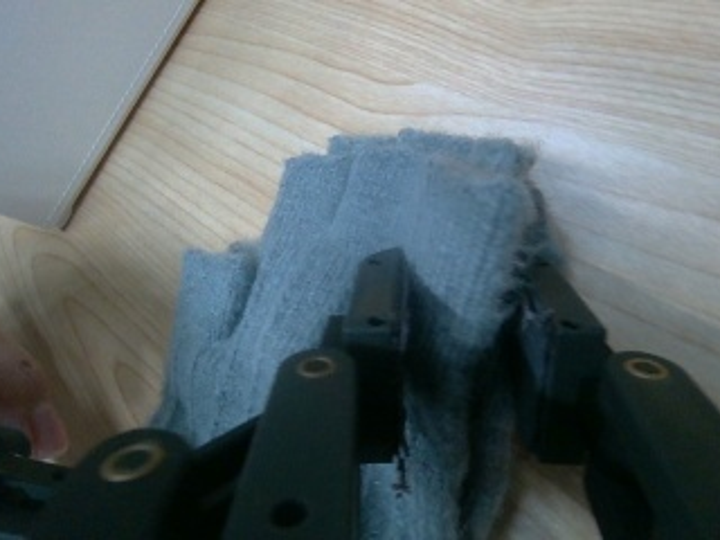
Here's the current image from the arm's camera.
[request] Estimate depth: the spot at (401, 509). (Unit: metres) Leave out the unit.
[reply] 0.085
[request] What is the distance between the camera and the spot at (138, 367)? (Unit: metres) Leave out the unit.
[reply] 0.170
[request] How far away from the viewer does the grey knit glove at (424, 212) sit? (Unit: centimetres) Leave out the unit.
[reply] 9.8
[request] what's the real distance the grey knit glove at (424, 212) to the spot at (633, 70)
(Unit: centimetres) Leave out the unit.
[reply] 6.4
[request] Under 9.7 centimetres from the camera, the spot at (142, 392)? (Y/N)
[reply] N
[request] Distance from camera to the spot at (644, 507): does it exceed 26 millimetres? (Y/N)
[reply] Y
